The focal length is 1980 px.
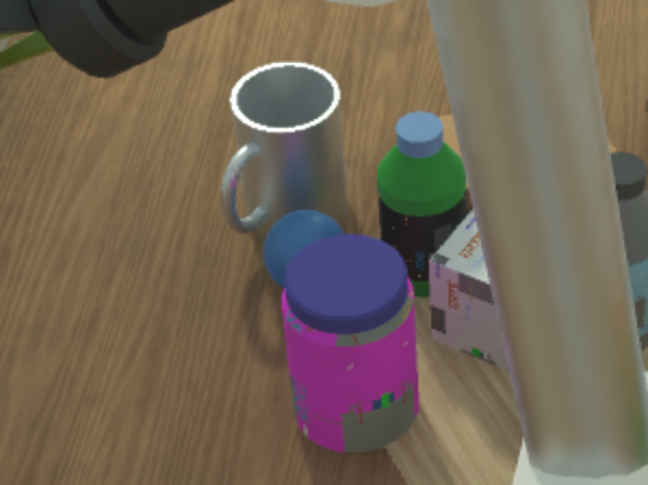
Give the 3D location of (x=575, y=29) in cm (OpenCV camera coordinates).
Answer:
(10.6, -9.0, 83.2)

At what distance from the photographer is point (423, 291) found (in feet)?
4.33

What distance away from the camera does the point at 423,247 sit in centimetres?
129.1

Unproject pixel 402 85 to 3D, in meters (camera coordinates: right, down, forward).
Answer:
(0.059, -0.118, 1.487)

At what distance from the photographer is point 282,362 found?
4.236 ft

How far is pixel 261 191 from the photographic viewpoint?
134.4 centimetres

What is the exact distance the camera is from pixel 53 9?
0.89m

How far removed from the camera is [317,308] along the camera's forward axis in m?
1.15

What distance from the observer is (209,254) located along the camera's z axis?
1.37 m

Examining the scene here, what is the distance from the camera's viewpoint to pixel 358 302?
45.43 inches

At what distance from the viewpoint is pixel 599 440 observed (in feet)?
3.22
